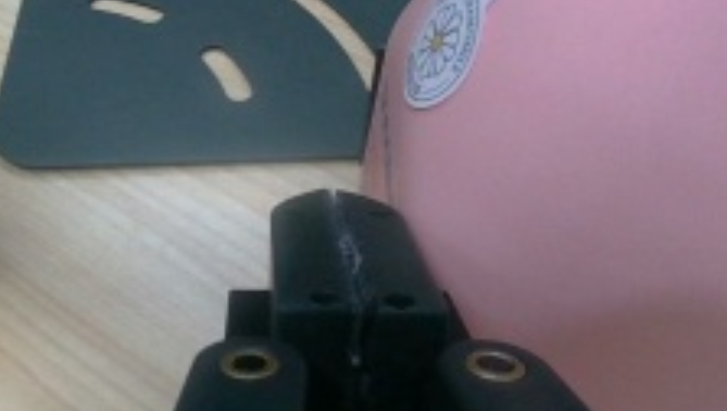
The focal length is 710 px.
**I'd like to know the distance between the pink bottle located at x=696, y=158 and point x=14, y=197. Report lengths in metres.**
About 0.155 meters apart.

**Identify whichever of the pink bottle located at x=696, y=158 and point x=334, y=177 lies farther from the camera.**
Point x=334, y=177 is deeper.

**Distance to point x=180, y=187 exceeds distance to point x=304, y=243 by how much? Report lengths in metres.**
That's about 0.091 meters.

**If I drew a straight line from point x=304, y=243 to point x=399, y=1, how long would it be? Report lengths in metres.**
About 0.167 meters.

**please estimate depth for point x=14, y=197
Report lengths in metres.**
It's 0.176 meters away.

